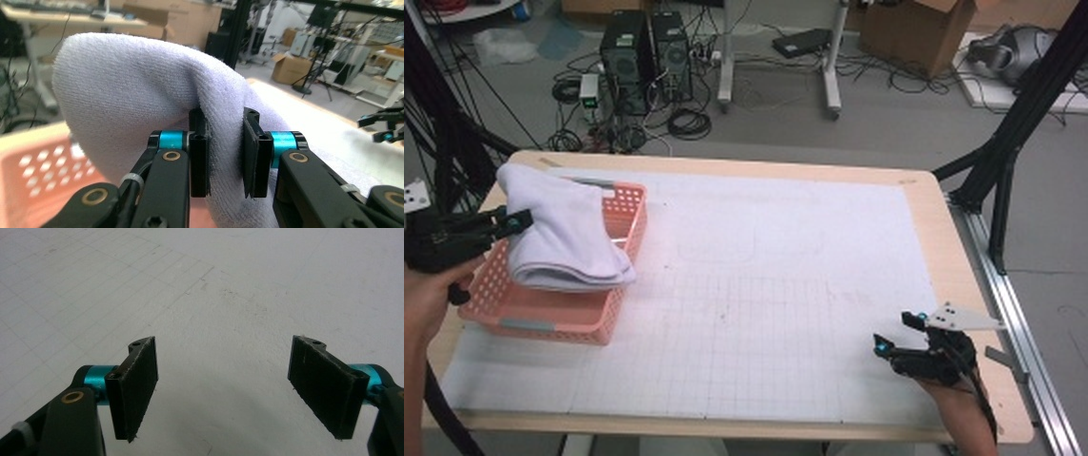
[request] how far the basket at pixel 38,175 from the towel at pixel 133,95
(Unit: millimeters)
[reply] 241 mm
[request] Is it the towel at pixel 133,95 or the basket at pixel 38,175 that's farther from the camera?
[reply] the basket
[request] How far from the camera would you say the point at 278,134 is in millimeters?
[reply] 81 mm
